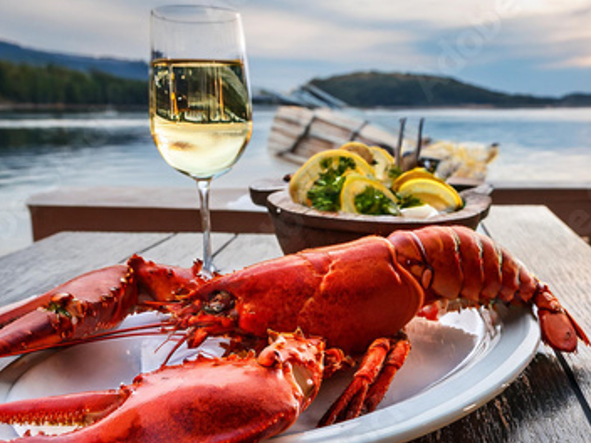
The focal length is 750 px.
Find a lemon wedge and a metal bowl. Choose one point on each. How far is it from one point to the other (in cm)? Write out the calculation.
Lemon wedge: pixel (326, 178), depth ~ 60.0 cm
Metal bowl: pixel (355, 225), depth ~ 53.6 cm
Offset across the image ~ 4.8 cm
Depth offset = 60.0 - 53.6 = 6.4 cm
Total distance = sqrt(offset across the image**2 + depth offset**2) = sqrt(4.8**2 + 6.4**2) = 8.0 cm
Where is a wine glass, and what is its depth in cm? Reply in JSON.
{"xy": [200, 96], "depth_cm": 57.2}
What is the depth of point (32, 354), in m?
0.424
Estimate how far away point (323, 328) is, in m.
0.491
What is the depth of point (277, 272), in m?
0.498
